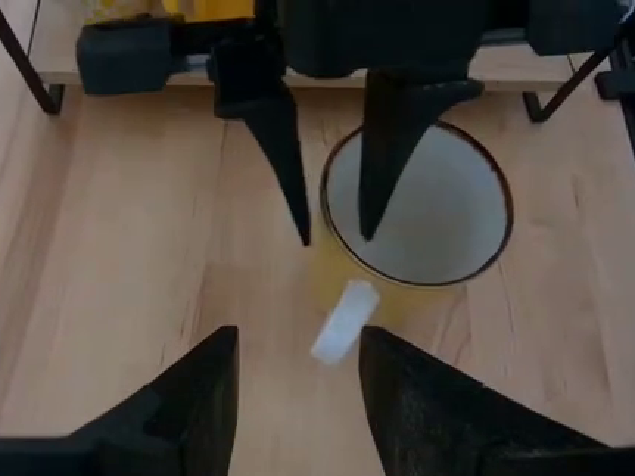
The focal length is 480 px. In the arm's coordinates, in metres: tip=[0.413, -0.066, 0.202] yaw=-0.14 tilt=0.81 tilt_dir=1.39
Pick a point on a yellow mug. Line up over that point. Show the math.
Yellow mug: at (439, 242)
Spot straight below the gripper: (267, 450)
Gap right in the image ≈ 0.077 m
Gap up in the image ≈ 0.082 m
Image right, in the arm's axes = (cos(yaw), sin(yaw)) = (cos(-0.14), sin(-0.14)) = (0.990, -0.140)
Image up, in the arm's axes = (-sin(yaw), cos(yaw)) = (0.140, 0.990)
Move = gap right × image right + gap up × image up = 0.077 × (0.990, -0.140) + 0.082 × (0.140, 0.990) = (0.088, 0.070) m
New position = tip + move = (0.413, -0.066) + (0.088, 0.070) = (0.501, 0.004) m
Length of the move = √(0.088² + 0.070²) = 0.112 m
Lined up before the move (within 0.02 m)? 0.112 ≥ 0.02, so no
